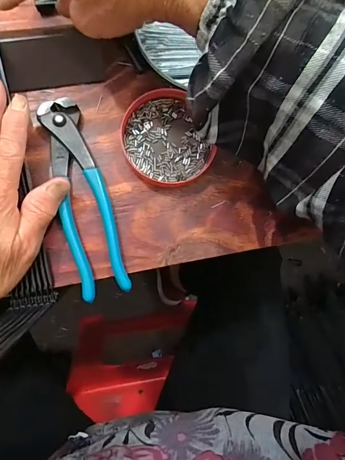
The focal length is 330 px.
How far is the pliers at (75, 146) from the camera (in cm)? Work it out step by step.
Edge pixels: (44, 102), (93, 301)
True span across the view ≈ 16.7 cm
Span in the image = √((93 - 44)² + (301 - 102)²) = 205 px
Distance from the camera = focal length × true span / span in the image = 330 × 16.7 / 205 = 26.9 cm
